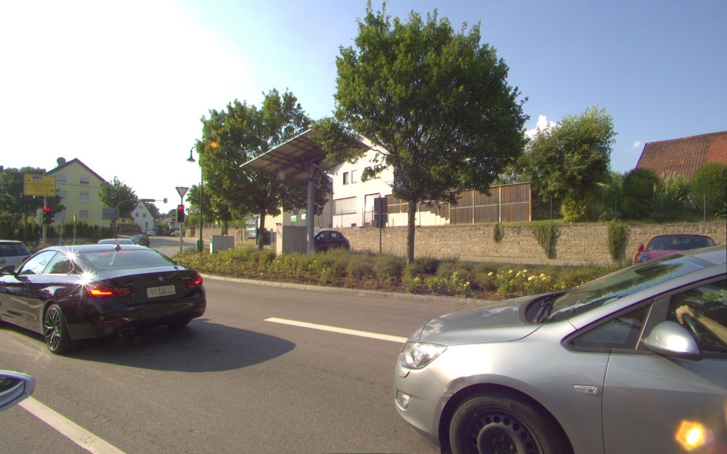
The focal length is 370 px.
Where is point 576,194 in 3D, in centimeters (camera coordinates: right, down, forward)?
(1262, -227, 2209)

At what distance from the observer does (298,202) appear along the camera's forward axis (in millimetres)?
18981

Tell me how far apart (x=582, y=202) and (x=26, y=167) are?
57070mm

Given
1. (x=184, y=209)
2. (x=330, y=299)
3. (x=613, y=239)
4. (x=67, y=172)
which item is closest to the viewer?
(x=330, y=299)

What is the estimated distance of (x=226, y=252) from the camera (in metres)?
20.3

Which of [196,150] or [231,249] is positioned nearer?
[196,150]

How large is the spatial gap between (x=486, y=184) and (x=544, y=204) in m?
16.5

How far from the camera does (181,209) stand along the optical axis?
80.4ft

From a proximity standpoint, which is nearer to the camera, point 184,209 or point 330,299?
point 330,299

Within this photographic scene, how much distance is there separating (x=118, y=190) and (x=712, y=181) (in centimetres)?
6334

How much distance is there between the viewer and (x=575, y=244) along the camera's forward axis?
1999 cm

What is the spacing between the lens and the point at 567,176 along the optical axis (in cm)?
2058

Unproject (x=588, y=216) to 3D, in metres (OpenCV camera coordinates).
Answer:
(12.90, -0.93, 21.34)

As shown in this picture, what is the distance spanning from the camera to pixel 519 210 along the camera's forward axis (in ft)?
81.1

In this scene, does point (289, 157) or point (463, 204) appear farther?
point (463, 204)

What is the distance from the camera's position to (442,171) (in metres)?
9.79

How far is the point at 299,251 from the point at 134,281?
1103 cm

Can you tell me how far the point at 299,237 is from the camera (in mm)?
15937

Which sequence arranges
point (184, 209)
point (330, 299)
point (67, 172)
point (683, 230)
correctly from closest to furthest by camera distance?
point (330, 299)
point (683, 230)
point (184, 209)
point (67, 172)

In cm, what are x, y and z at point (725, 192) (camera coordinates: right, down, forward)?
(1622, -181, 1668)

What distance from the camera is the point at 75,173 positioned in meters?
59.1

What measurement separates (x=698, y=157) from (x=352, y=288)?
37255 millimetres

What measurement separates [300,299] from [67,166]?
68.0 metres
